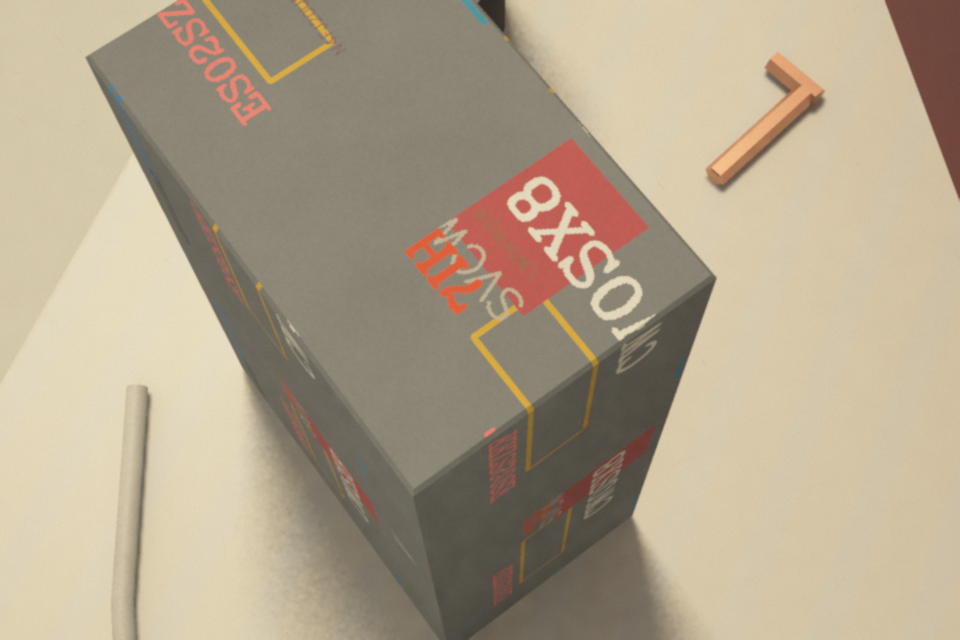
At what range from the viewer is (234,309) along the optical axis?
1.044 feet

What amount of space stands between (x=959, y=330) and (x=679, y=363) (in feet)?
0.575

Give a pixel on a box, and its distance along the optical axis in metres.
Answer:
(418, 274), 0.247 metres

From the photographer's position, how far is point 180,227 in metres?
0.311

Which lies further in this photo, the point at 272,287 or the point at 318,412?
the point at 318,412

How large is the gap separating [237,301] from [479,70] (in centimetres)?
7.4

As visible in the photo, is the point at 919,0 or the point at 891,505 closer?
the point at 891,505

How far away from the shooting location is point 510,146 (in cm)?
25.6

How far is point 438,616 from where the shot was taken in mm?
346

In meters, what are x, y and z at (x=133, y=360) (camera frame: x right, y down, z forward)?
(-0.101, 0.012, 0.427)

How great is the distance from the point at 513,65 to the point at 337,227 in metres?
0.044

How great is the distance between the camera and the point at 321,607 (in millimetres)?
400

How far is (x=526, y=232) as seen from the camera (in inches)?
9.84

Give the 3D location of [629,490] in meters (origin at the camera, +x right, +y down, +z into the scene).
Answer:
(0.038, 0.043, 0.369)

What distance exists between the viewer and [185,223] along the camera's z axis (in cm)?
29.4

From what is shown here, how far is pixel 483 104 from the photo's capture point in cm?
25.9

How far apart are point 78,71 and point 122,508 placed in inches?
36.04

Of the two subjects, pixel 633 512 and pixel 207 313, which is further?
pixel 207 313
